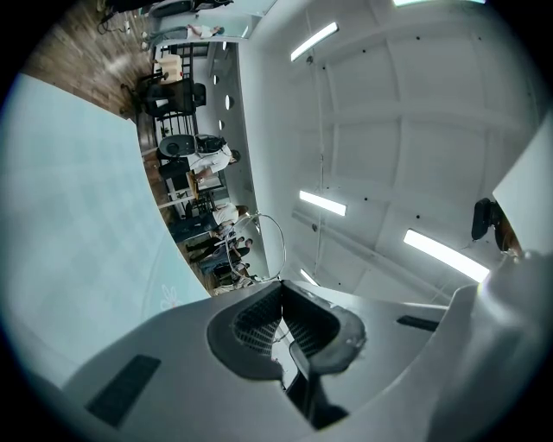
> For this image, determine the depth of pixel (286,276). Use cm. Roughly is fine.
575 cm.
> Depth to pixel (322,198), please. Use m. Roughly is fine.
2.33 m.
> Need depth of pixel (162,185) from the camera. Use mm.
2197 mm.
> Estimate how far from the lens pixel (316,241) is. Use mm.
3926 mm.
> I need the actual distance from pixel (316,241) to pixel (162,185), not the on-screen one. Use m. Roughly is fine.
4.28 m.
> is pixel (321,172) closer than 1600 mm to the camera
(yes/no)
No.
